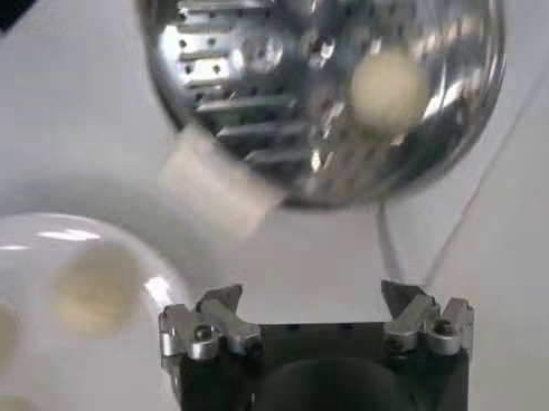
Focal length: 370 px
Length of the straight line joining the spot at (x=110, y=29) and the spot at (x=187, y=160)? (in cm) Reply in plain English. The segment joining the spot at (x=110, y=29) and the spot at (x=187, y=160) has a length of 28.0 cm.
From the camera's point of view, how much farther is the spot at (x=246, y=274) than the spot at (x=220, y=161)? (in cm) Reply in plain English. Relative to the spot at (x=220, y=161), the spot at (x=246, y=274) is further back by 21.0 cm.
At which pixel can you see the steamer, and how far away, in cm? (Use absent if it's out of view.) (x=280, y=113), 32.6 cm
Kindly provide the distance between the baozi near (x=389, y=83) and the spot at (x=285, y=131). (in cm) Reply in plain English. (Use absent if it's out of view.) The distance from the baozi near (x=389, y=83) to the spot at (x=285, y=131) is 9.7 cm.
